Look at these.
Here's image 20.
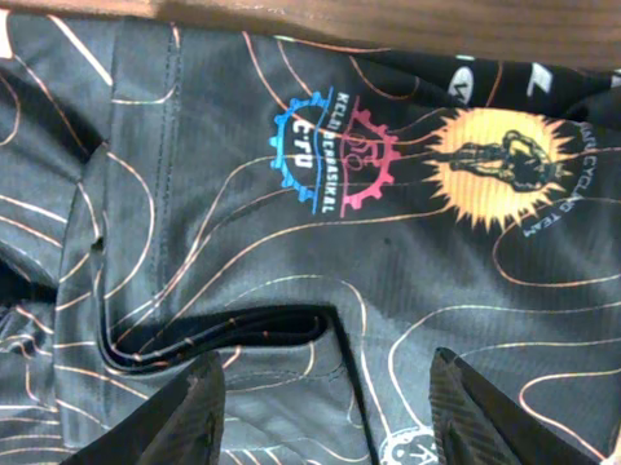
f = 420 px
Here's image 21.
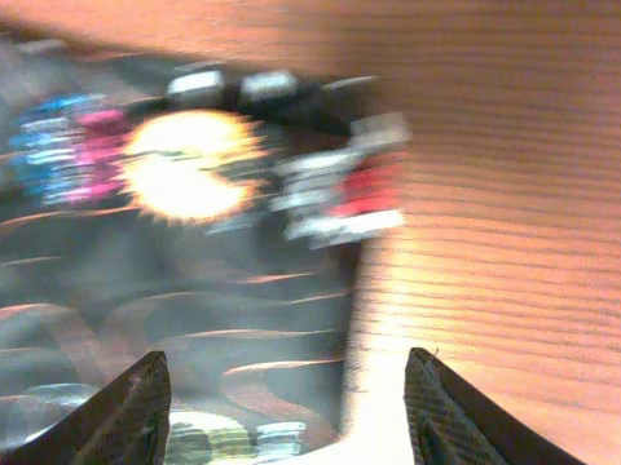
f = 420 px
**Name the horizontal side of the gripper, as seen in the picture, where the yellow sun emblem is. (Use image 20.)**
right

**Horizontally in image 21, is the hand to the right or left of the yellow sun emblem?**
right

